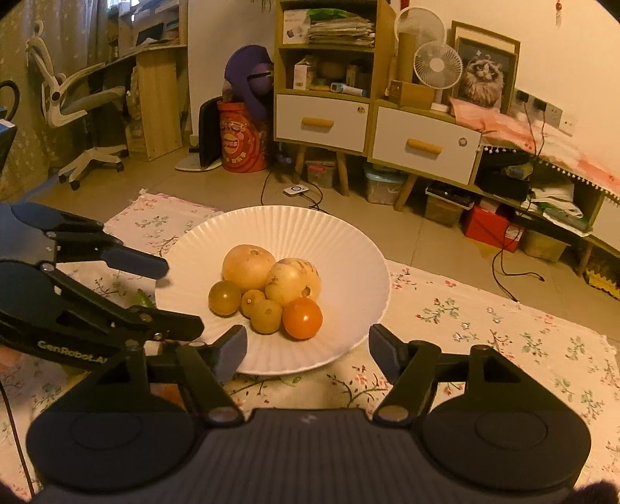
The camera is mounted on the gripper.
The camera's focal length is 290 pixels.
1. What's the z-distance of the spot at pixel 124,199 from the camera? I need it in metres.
The depth is 1.129 metres.
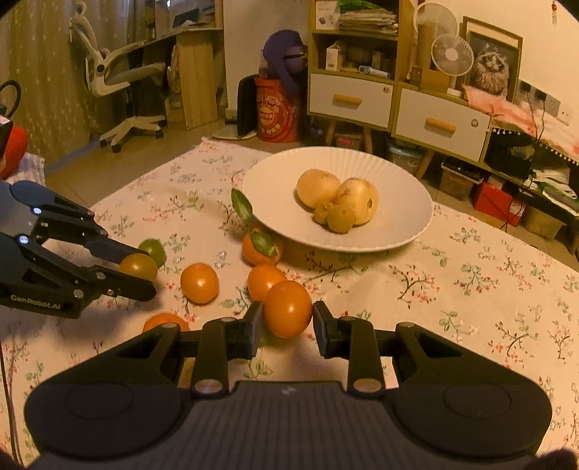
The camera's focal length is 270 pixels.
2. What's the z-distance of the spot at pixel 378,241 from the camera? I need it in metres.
The depth is 0.235 metres.
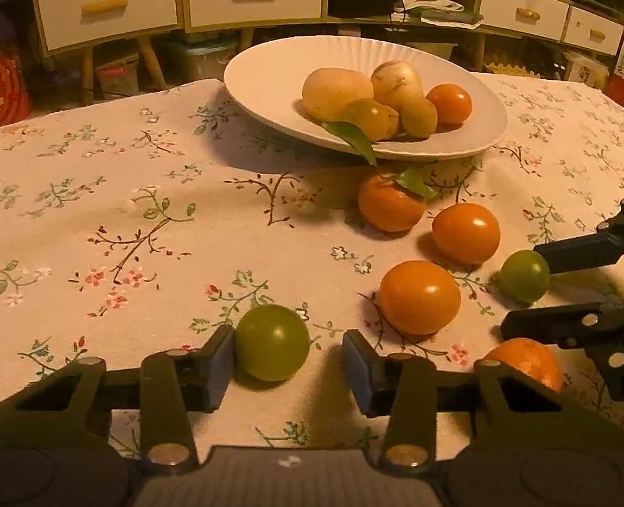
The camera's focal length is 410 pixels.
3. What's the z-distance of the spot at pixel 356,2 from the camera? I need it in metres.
The depth is 0.975 metres.
